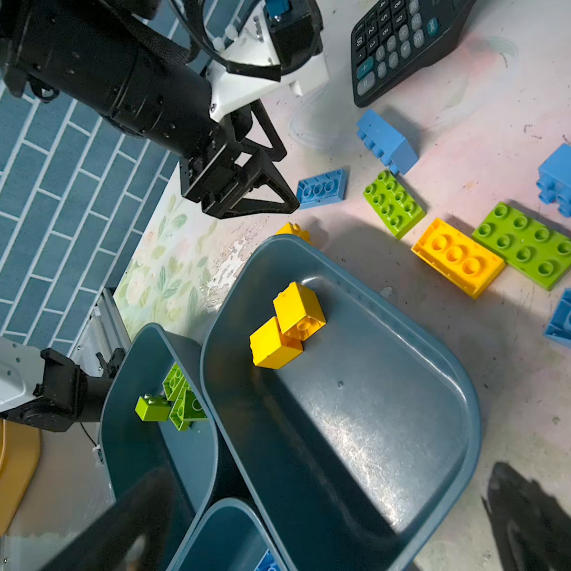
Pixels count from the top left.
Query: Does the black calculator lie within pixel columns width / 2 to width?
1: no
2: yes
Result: 2
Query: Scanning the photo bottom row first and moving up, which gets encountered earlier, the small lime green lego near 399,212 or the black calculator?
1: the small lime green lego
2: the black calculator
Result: 1
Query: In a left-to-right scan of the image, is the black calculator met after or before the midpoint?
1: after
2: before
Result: 1
